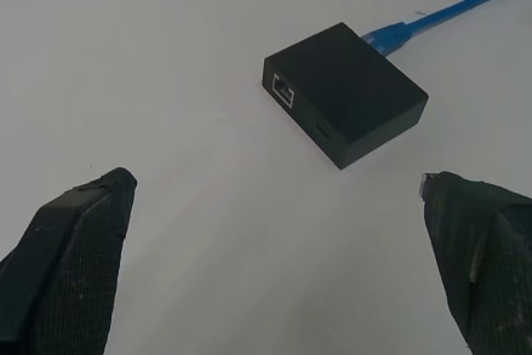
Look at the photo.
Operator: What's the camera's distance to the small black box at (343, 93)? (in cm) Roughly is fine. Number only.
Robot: 20
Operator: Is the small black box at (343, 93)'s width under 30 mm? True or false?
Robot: False
